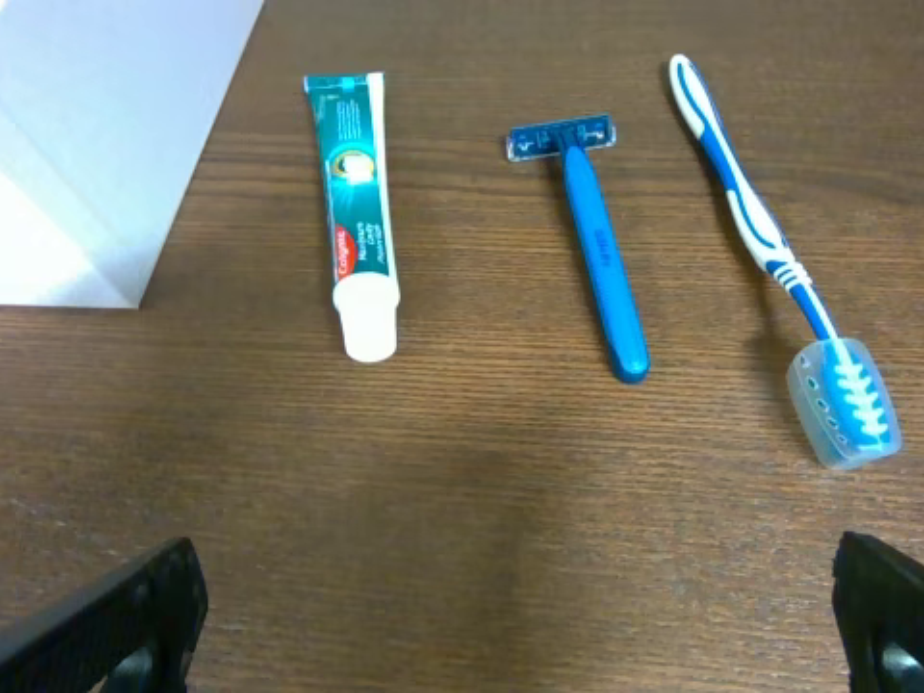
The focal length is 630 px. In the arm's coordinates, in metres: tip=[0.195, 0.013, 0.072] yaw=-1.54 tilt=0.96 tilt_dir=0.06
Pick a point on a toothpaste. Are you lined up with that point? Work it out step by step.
Toothpaste: pixel (355, 212)
Spot straight below the gripper: (515, 633)
Gap right in the picture ≈ -0.055 m
Gap up in the picture ≈ 0.132 m
Picture right, in the arm's axes = (cos(yaw), sin(yaw)) = (cos(-1.54), sin(-1.54)) = (0.031, -1.000)
Picture up, in the arm's axes = (-sin(yaw), cos(yaw)) = (1.000, 0.031)
Move = gap right × picture right + gap up × picture up = -0.055 × (0.031, -1.000) + 0.132 × (1.000, 0.031) = (0.130, 0.059) m
New position = tip + move = (0.195, 0.013) + (0.130, 0.059) = (0.325, 0.072) m
Length of the move = √(0.130² + 0.059²) = 0.143 m
Lined up (within 0.02 m)? 0.143 ≥ 0.02, so no
